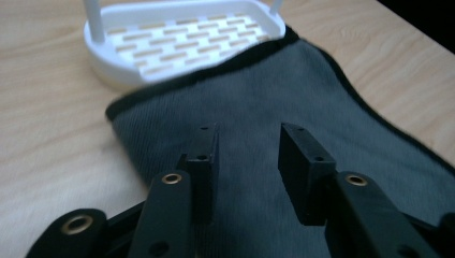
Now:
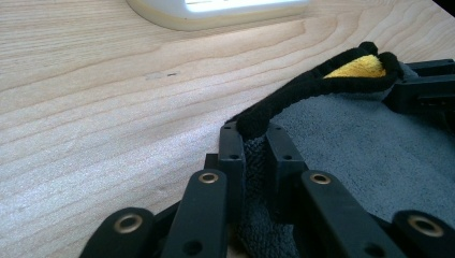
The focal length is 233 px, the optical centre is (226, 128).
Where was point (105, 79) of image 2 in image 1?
[62, 155]
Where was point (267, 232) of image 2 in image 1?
moved
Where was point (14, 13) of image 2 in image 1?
out of view
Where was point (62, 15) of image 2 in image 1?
[31, 94]
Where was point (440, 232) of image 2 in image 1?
on the gripper
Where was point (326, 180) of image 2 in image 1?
on the gripper
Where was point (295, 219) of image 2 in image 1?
on the gripper
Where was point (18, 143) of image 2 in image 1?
out of view
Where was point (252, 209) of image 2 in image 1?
moved
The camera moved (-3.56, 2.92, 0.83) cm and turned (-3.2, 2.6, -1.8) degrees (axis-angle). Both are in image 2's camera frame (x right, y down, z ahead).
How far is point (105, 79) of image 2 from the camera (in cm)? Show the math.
Same point in image 1: (62, 155)
Lens distortion: small
With the camera's turn undone = (62, 155) rotated by (3.2, -2.6, 1.8) degrees = (46, 137)
Parallax in x = 46 − 105 = -59 px
Pixels from centre = 46 − 226 = -180 px
Depth = (focal length × move right − pixels from centre × move ahead) / parallax = (233 × (-3.56) − (-180) × 0.83) / (-59) = (-829.48 − (-149.4)) / (-59) = -680.08 / (-59) = 11.5 cm
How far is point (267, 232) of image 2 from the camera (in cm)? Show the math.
Same point in image 1: it moved, so can't triangulate
Depth ≈ 8.1 cm
